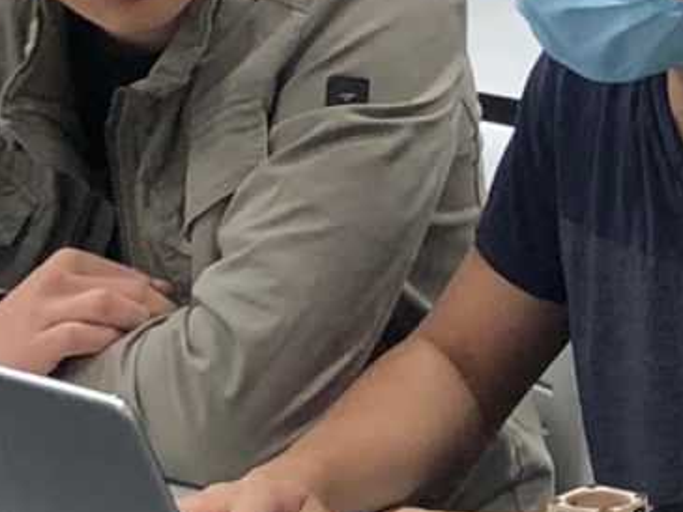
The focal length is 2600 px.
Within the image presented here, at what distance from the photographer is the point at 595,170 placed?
5.41 feet

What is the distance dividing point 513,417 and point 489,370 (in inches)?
3.5

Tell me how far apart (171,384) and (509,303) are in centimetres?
23

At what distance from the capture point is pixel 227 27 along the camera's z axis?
1.82 meters

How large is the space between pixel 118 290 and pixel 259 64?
7.3 inches

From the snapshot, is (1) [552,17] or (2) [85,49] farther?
(2) [85,49]

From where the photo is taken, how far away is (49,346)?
1.72 meters

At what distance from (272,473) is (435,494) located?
0.17 metres

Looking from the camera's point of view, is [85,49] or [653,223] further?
[85,49]

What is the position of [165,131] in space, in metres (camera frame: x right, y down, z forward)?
(-0.12, -0.09, 1.83)

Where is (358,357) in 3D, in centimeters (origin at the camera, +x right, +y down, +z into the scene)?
(1, 7, 176)

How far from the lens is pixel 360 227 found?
1719 millimetres

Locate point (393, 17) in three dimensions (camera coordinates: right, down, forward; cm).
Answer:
(4, -16, 179)

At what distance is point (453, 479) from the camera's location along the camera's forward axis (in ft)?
5.72

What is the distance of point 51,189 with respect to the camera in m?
1.88

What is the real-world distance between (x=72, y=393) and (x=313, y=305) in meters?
0.47

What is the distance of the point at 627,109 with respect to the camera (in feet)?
5.37

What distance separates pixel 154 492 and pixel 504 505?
0.57 metres

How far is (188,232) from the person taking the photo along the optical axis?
1.82 meters

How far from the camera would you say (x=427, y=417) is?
169 cm
